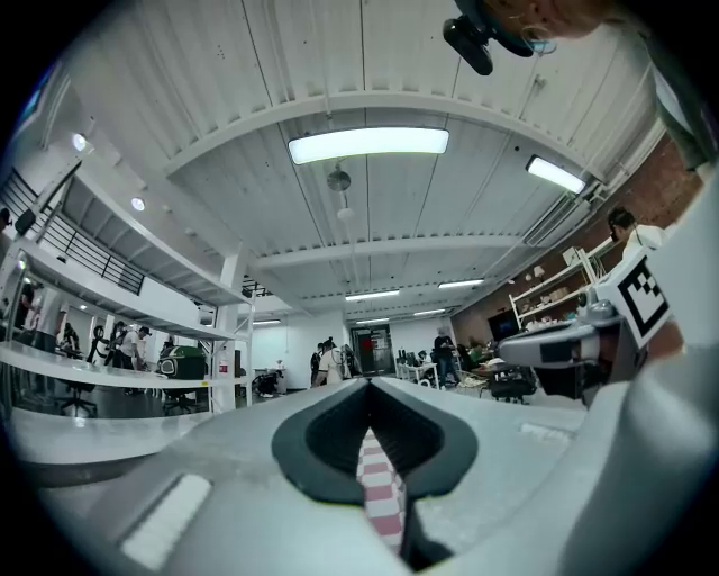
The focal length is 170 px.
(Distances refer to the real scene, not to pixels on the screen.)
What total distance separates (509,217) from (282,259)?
149.73 inches

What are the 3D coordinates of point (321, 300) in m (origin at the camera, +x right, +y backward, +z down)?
(-1.129, -4.384, 0.222)

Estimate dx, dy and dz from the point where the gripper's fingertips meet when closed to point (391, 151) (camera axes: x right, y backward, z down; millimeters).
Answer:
(189, -914, -1091)

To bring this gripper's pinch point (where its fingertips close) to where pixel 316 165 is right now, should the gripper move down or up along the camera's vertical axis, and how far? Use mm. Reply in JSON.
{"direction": "up", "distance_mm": 1290}

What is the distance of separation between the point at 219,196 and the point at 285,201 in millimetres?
795

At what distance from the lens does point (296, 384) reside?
4.299 meters

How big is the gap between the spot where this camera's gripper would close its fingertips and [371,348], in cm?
539.7

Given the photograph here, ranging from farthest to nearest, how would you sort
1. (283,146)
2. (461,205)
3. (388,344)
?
(388,344)
(461,205)
(283,146)

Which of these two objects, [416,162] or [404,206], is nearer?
[416,162]

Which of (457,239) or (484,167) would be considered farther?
(457,239)

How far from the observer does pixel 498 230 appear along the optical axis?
8.096 feet

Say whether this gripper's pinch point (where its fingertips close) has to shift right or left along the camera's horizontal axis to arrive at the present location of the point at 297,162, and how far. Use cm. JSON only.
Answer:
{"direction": "left", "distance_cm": 51.1}

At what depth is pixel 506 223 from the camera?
229.2cm

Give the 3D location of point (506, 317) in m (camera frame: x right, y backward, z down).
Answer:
(3.800, -3.758, 0.677)

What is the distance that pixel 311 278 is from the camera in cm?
347.0

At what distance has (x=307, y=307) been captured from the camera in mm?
4573

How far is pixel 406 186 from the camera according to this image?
171.6 centimetres

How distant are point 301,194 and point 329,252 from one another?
0.998 m

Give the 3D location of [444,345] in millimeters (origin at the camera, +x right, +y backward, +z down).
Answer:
(2066, -4059, 1386)

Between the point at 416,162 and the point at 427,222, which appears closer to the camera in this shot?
the point at 416,162

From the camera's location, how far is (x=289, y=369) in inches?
173.54

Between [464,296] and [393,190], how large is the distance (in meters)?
4.163

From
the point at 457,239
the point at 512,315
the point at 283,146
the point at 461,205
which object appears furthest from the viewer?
the point at 512,315

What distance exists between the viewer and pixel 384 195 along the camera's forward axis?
1824 millimetres

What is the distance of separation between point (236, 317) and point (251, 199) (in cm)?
146.7

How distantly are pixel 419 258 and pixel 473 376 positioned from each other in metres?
2.487

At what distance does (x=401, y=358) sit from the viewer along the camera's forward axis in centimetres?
487.0
